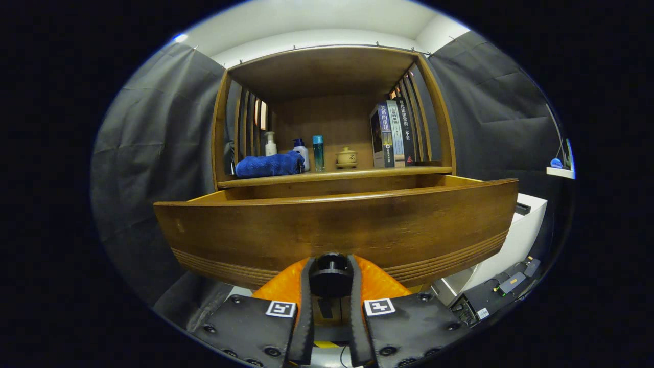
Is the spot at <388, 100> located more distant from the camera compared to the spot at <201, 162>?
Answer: nope
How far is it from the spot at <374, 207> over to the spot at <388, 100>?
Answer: Looks like 19.3 inches.
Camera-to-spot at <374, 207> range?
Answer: I'd say 5.6 inches.
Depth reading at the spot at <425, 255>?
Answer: Approximately 5.9 inches.
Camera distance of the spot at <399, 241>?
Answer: The camera is 5.8 inches from the spot at <399, 241>.
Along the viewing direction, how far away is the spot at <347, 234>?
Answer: It's roughly 5.8 inches from the lens.
